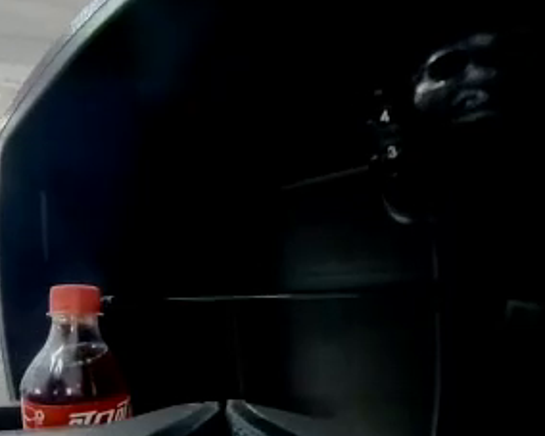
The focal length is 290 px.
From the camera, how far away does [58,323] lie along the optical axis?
0.113 m

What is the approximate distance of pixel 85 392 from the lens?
0.096 meters

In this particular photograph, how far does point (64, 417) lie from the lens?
0.279 ft

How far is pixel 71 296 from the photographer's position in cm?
11.8
